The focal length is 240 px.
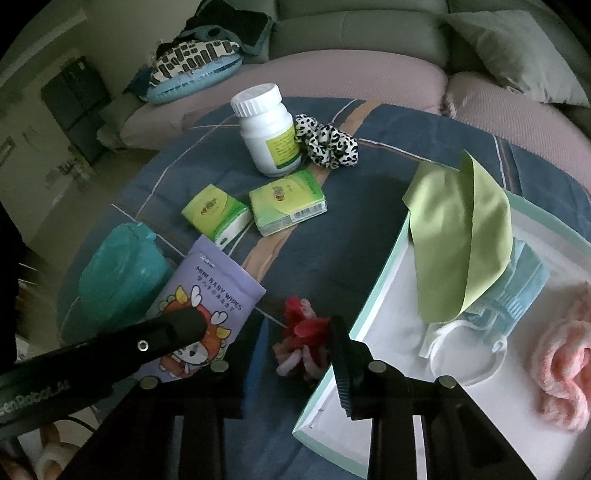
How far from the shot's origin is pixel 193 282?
5.38 inches

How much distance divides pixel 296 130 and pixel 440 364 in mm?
248

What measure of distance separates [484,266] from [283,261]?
154 mm

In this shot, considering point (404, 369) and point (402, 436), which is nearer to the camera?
point (402, 436)

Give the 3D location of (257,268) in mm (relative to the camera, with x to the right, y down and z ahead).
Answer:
(-31, 24, 195)

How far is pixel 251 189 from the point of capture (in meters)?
0.258

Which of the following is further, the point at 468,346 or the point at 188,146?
the point at 188,146

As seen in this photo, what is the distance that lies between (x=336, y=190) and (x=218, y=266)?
13.3 cm

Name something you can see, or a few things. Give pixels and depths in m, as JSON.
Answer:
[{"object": "checked blue blanket", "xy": [353, 234], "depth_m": 0.191}, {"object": "smooth white bottle", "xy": [270, 131], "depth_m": 0.220}, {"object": "fuzzy red scrunchie", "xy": [303, 331], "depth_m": 0.127}, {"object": "flat purple wipes pack", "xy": [206, 296], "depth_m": 0.139}]

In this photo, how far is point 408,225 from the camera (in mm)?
158

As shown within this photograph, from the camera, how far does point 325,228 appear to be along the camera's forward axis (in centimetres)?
20.2

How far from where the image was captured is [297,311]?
14.1 cm

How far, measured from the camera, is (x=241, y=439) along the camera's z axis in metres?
0.115

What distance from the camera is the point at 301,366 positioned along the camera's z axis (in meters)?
0.132

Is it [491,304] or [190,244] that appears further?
[190,244]

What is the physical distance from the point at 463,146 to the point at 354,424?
1.027 feet

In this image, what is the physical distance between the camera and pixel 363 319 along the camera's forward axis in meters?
0.130

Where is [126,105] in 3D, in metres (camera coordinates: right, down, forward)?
(-1.014, -0.845, 1.006)
